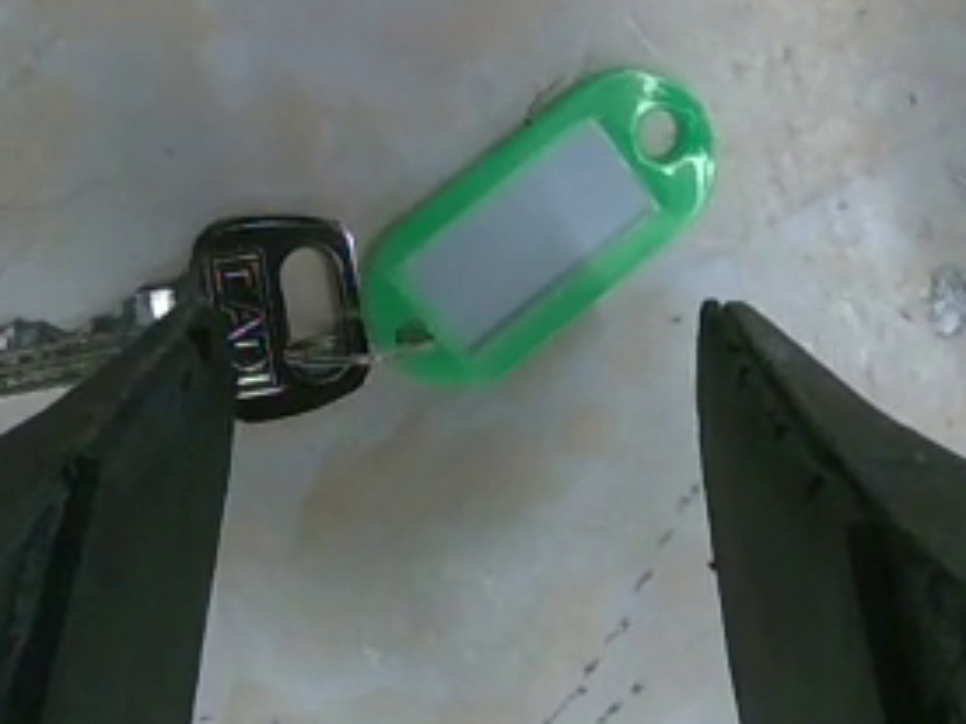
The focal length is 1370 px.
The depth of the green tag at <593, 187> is 16.7 cm.
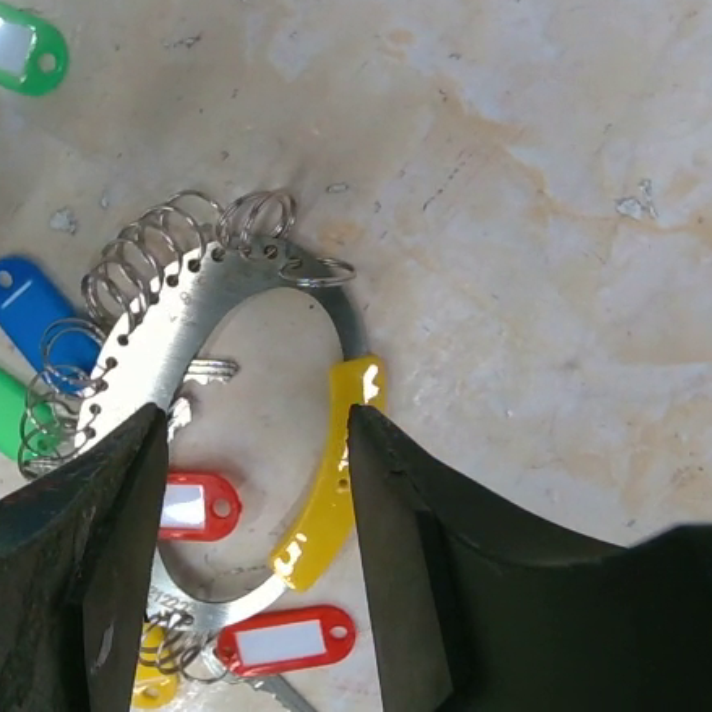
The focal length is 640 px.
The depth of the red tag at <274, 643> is 22.2 cm.
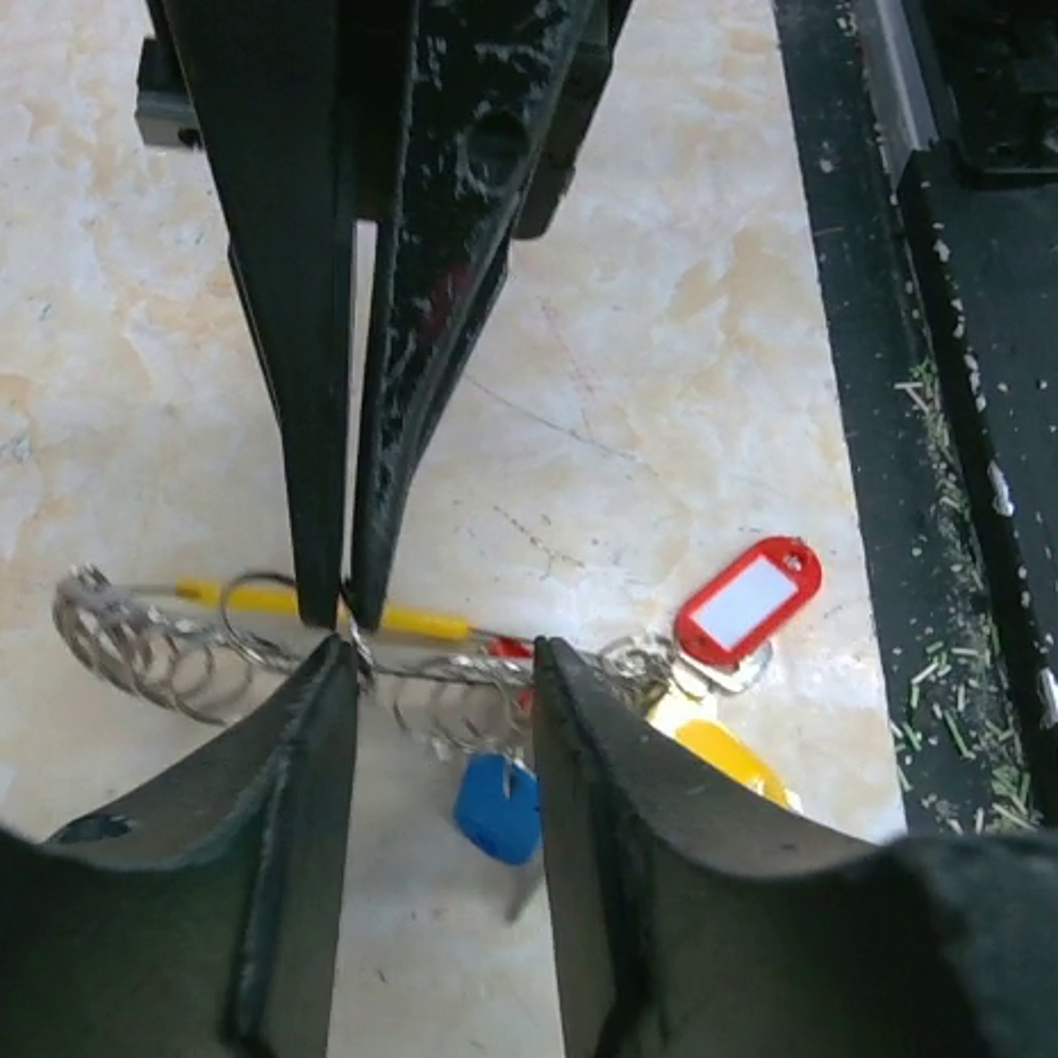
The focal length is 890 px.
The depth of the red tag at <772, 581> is 25.5 cm.
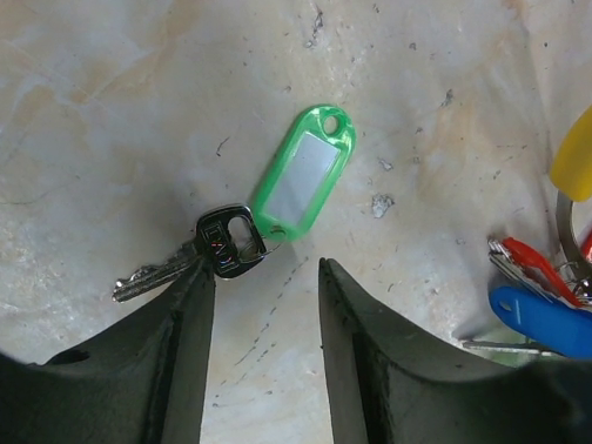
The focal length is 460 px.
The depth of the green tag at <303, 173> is 15.4 cm.
